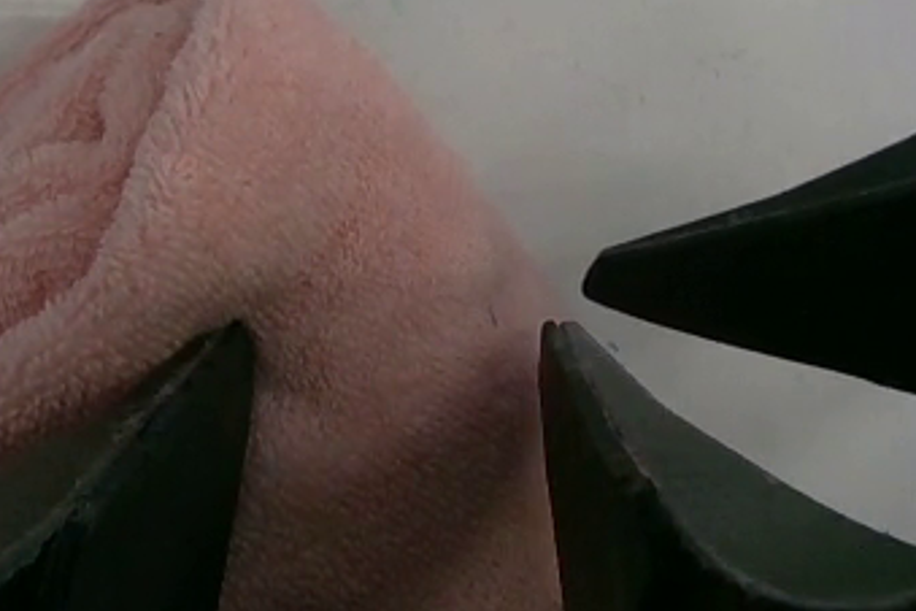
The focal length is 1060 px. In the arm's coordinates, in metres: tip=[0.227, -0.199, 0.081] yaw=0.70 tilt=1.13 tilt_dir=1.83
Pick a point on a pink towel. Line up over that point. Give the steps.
Pink towel: at (198, 158)
Going straight down, the gripper lands at: (394, 339)
Error right in the image ≈ -0.030 m
Error up in the image ≈ 0.023 m
Image right, in the arm's axes = (cos(yaw), sin(yaw)) = (cos(0.70), sin(0.70)) = (0.765, 0.644)
Image up, in the arm's axes = (-sin(yaw), cos(yaw)) = (-0.644, 0.765)
Move = error right × image right + error up × image up = -0.030 × (0.765, 0.644) + 0.023 × (-0.644, 0.765) = (-0.038, -0.002) m
Goal = tip + move = (0.227, -0.199) + (-0.038, -0.002) = (0.189, -0.201) m
Length of the move = √((-0.038)² + (-0.002)²) = 0.038 m
Lined up before moving (within 0.02 m)? 0.038 ≥ 0.02, so no
